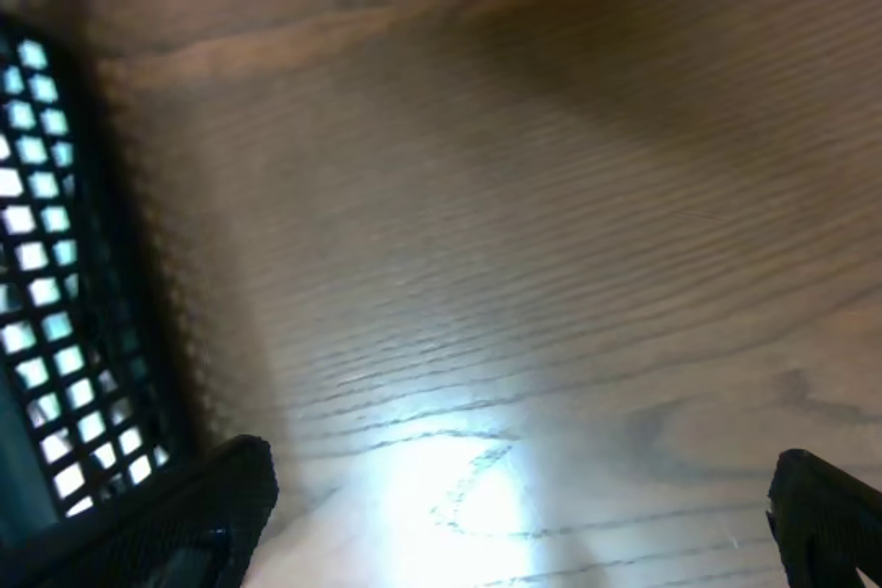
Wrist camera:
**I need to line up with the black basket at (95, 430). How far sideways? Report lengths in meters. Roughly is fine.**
0.15 m left

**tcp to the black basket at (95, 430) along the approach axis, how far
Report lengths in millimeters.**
74 mm

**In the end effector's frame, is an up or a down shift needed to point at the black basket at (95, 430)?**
down

